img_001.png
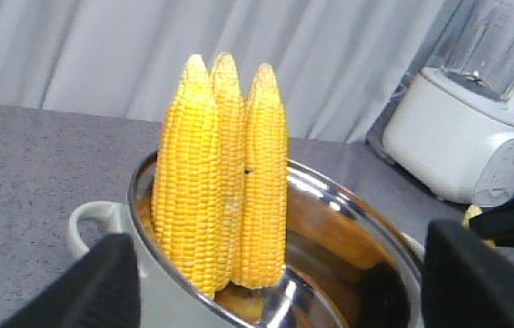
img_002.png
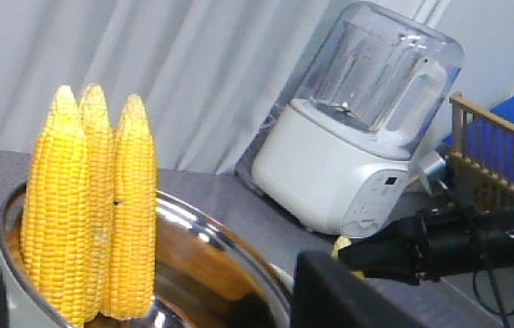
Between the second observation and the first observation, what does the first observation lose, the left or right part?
right
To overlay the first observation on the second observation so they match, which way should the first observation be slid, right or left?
left
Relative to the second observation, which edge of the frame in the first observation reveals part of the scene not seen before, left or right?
left
